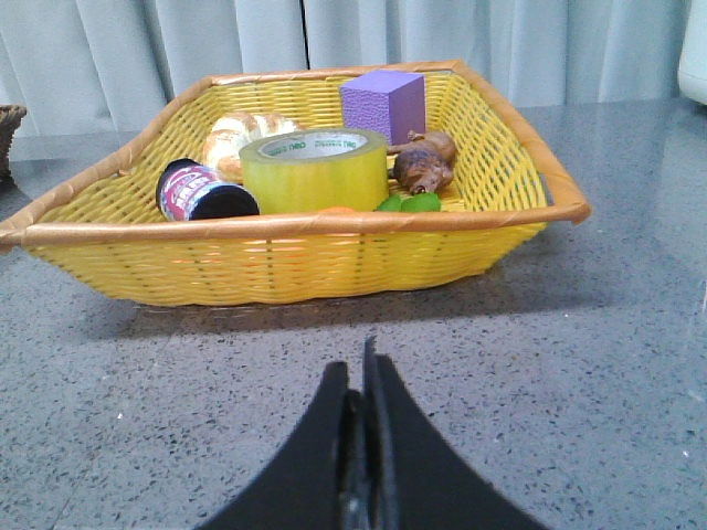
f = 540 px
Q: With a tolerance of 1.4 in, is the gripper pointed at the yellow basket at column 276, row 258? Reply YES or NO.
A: NO
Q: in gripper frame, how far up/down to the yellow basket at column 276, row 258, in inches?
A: Shift 1.0 in down.
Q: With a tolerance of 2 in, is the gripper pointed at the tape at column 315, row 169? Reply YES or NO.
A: YES
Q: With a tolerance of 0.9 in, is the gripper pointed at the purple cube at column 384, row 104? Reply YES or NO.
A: NO
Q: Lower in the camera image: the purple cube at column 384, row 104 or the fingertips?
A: In the camera image, the fingertips appear lower than the purple cube at column 384, row 104.
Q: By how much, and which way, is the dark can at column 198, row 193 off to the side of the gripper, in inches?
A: I'd say 3.9 in left.
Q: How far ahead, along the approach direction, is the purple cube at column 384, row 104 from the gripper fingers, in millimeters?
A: Roughly 412 mm.
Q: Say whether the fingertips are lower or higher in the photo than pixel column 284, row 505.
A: In the photo, the fingertips appear higher than pixel column 284, row 505.
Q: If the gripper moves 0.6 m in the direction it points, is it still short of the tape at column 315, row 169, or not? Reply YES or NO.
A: NO
